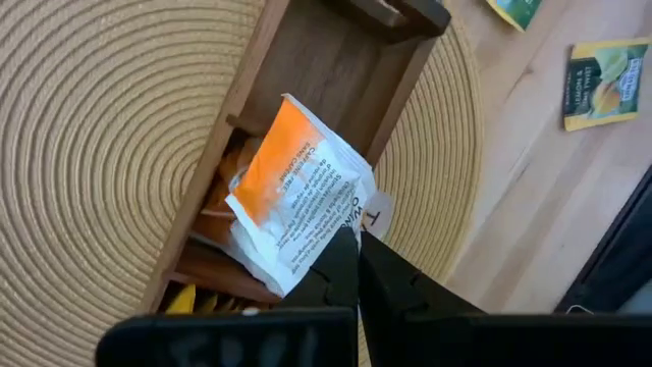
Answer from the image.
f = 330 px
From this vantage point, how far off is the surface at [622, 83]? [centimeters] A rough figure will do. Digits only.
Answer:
27
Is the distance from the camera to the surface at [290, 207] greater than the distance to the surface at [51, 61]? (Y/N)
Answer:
N
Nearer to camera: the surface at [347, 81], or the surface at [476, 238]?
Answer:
surface at [347, 81]
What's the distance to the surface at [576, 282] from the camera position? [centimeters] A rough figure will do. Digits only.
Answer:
32
